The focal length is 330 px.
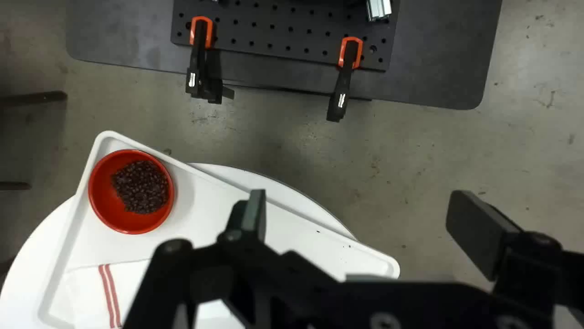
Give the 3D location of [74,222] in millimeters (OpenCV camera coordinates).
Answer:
(-447, 118, 690)

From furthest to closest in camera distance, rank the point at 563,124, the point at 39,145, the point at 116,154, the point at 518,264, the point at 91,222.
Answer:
the point at 39,145, the point at 563,124, the point at 91,222, the point at 116,154, the point at 518,264

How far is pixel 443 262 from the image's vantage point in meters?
1.468

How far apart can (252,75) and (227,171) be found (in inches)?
9.31

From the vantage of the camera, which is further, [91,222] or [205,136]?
[205,136]

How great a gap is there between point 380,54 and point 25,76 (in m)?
1.587

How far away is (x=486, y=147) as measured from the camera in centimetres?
138.9

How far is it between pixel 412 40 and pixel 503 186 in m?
1.191

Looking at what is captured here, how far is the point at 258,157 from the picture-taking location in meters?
1.442

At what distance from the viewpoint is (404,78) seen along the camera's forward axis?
50.5cm

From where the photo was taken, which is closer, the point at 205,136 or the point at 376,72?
the point at 376,72

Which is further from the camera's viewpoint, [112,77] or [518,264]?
[112,77]

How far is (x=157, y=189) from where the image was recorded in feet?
2.202

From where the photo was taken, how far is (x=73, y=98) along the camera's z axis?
4.706ft

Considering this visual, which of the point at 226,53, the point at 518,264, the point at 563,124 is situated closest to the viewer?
the point at 518,264

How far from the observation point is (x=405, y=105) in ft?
4.527

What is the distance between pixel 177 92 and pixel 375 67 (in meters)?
1.112

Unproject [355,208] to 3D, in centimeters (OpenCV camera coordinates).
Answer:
(27.7, 18.6, 145.5)

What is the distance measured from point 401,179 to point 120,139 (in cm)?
111.8

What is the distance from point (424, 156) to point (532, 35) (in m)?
0.613

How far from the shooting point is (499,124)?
137.3cm

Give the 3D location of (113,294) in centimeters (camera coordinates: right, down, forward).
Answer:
(-37.8, 27.3, 71.1)

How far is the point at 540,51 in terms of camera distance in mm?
1320
